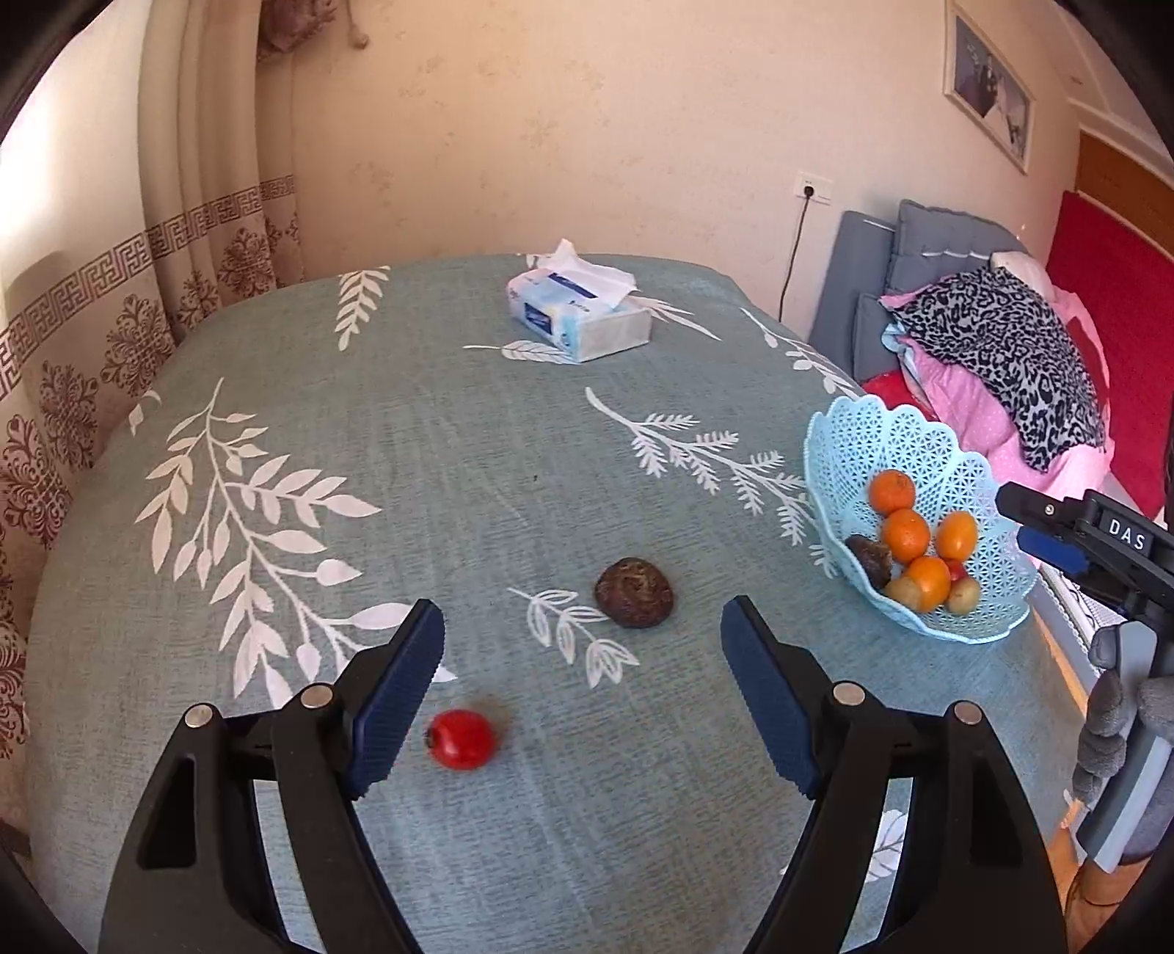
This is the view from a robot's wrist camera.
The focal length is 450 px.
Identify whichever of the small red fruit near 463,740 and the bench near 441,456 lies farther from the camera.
The bench is deeper.
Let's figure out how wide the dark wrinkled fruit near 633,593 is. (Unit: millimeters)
I'd say 41 mm.
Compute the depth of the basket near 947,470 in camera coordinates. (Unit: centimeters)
Looks like 29.4 cm.
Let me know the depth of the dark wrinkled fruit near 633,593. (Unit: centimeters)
Depth: 22.1 cm.
